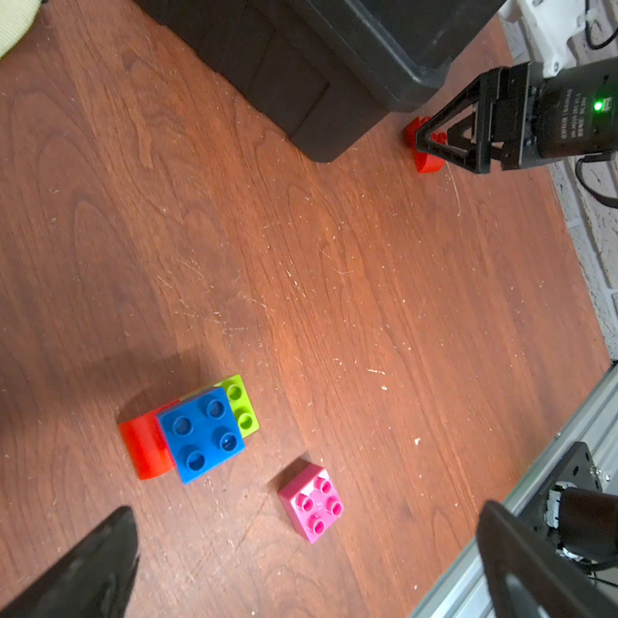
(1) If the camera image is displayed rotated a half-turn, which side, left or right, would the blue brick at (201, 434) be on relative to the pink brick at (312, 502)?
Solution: right
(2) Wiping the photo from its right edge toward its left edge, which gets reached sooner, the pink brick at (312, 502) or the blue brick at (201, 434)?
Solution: the pink brick
